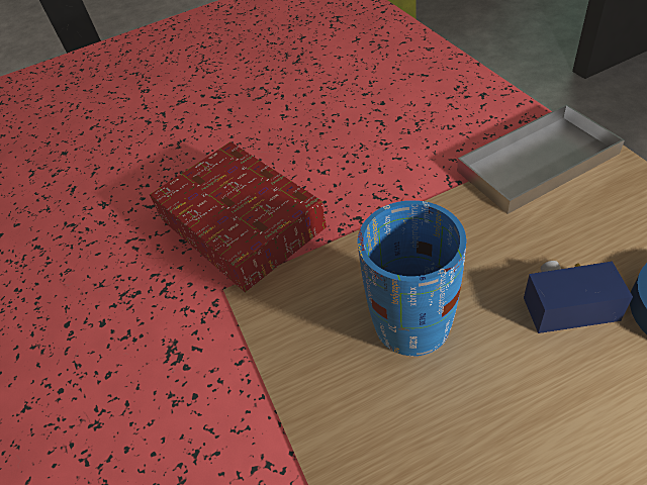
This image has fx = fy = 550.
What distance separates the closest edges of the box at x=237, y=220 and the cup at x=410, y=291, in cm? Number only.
10.6
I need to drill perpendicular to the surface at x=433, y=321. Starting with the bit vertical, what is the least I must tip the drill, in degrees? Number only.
87
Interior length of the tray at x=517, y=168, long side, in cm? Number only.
15.1
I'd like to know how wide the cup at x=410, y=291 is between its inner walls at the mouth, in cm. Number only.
7.1
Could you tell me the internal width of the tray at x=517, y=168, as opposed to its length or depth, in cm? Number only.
7.8
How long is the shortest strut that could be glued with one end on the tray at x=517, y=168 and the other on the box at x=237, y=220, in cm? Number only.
16.2
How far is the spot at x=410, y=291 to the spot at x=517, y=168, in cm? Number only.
28.4
